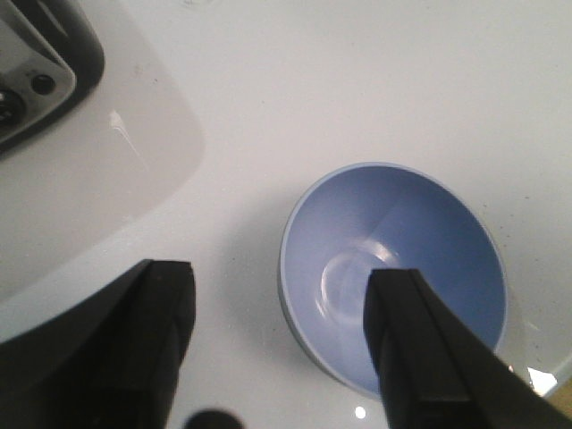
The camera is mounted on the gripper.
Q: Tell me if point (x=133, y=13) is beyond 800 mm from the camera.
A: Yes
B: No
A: B
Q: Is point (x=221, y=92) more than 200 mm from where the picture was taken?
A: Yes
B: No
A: A
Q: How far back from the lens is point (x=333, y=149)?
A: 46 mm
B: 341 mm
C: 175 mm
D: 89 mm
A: B
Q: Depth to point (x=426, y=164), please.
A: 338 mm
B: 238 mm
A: A
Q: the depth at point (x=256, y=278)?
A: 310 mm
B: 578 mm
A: A
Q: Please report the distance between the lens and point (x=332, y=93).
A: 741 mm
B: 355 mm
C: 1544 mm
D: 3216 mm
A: B
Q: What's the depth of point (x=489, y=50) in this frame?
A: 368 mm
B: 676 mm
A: A
